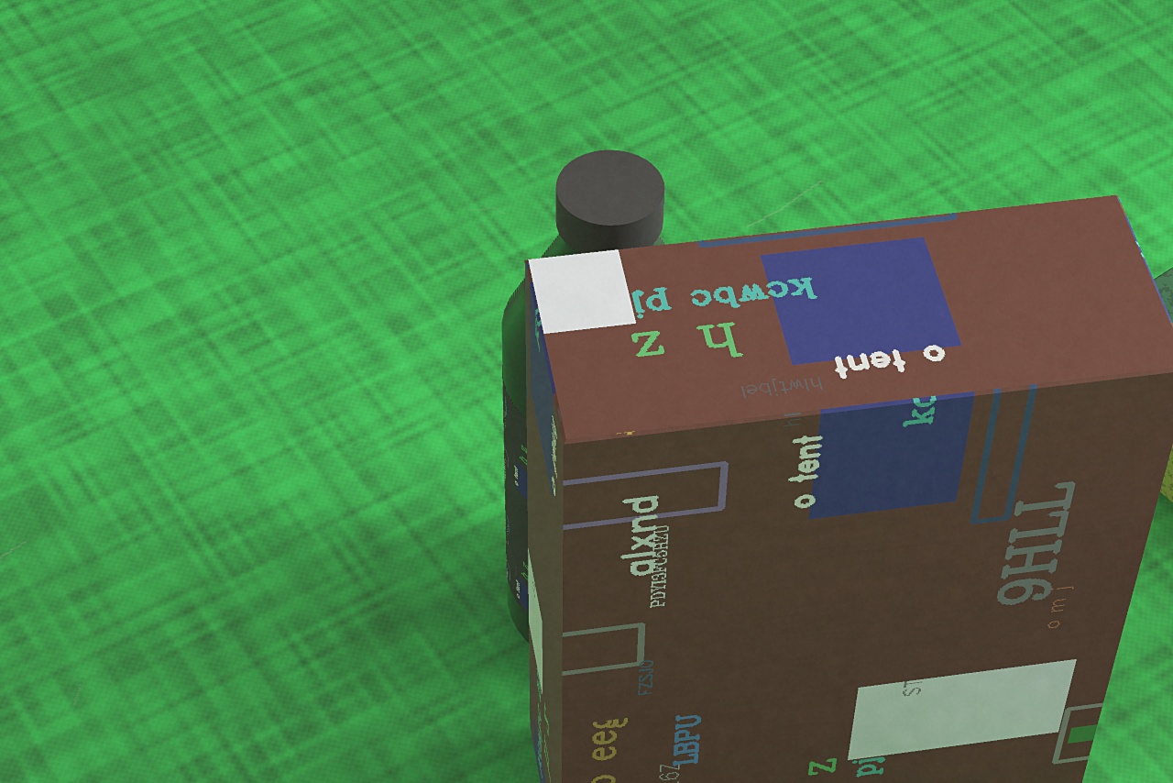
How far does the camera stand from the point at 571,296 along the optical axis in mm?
664

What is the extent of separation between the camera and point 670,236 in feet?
3.198

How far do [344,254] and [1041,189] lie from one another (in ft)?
0.861

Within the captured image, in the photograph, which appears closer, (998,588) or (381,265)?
(998,588)

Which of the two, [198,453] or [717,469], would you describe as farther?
[198,453]

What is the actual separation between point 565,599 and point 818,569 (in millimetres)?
67

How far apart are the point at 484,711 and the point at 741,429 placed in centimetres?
22.5

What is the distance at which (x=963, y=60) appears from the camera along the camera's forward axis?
3.418 feet

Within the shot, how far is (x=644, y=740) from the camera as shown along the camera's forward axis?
0.732 meters

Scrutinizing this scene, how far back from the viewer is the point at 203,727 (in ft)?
2.714

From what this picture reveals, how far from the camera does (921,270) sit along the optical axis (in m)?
0.672

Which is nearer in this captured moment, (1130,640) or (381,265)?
(1130,640)

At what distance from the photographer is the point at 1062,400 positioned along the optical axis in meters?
0.651

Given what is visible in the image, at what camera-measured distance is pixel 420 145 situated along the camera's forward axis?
1.006 metres

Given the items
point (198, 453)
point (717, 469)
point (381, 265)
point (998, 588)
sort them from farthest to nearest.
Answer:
point (381, 265), point (198, 453), point (998, 588), point (717, 469)

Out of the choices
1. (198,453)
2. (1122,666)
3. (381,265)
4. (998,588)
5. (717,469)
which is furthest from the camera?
(381,265)

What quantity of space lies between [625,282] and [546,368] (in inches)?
1.33

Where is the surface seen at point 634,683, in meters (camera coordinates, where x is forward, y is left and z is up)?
(0.711, -0.013, -0.079)

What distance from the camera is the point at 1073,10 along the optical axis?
1.063 meters

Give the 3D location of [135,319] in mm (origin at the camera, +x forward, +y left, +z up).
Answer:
(944, 161, 26)

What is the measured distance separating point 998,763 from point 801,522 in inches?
5.58

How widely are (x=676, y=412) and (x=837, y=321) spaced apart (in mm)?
51

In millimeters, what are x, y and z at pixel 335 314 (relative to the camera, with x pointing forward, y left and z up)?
(946, 90, 27)
